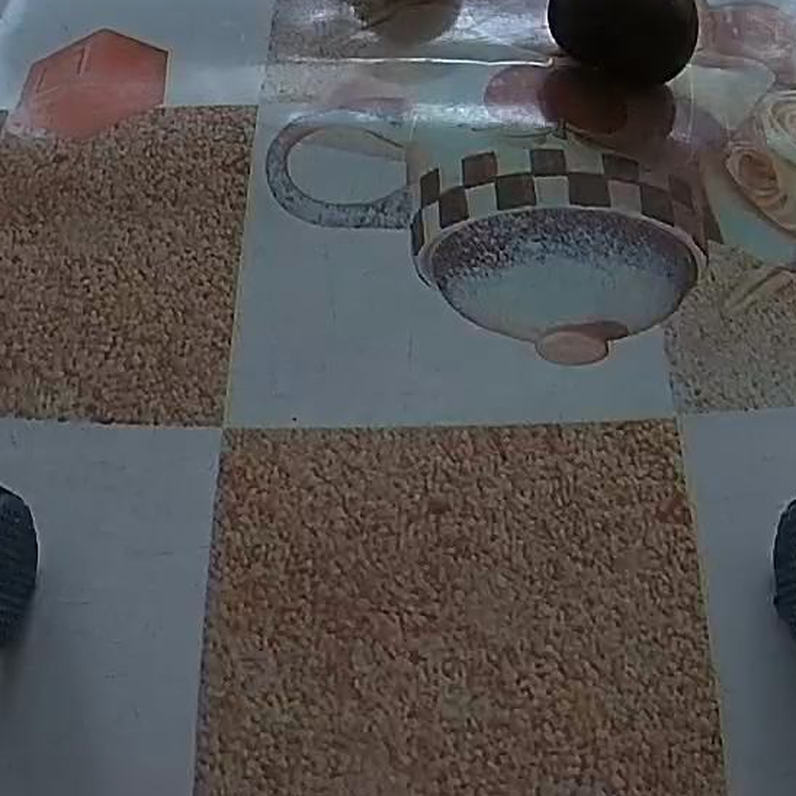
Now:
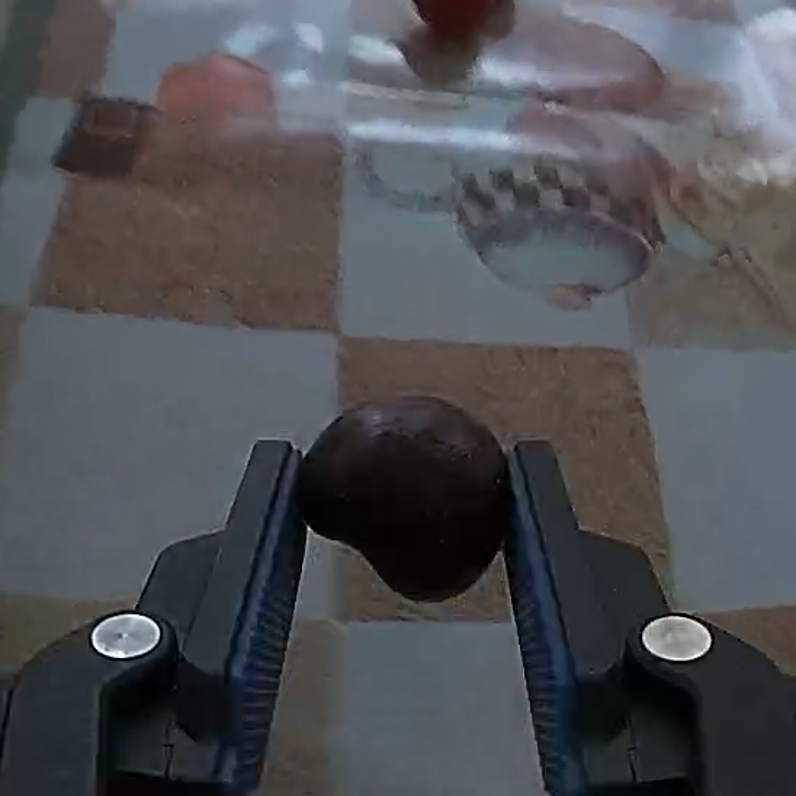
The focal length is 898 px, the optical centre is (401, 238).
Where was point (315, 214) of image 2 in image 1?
[206, 244]
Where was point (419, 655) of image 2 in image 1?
out of view
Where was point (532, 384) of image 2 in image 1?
[515, 488]
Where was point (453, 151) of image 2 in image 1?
[410, 137]
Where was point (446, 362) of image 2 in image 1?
[382, 461]
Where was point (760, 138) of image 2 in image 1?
out of view
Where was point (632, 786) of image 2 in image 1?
on the gripper
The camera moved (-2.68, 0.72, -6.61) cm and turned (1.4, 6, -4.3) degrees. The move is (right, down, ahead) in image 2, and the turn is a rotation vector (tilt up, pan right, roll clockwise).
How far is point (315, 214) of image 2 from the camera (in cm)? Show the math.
In image 1: (206, 244)
Lens distortion: small
Without the rotation = (206, 244) rotated by (-1.4, -6, 4.3) degrees = (104, 248)
Parallax in x = 104 - 315 = -211 px
Pixels from centre = 104 - 401 = -297 px
Depth = (focal length * move right - pixels from centre * move ahead) / parallax = (898 * (-2.68) - (-297) * (-6.61)) / (-211) = (-2406.64 - 1963.17) / (-211) = -4369.81 / (-211) = 20.7 cm
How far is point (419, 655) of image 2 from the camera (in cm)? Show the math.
In image 1: out of view, so can't triangulate
Depth ≈ 14.4 cm
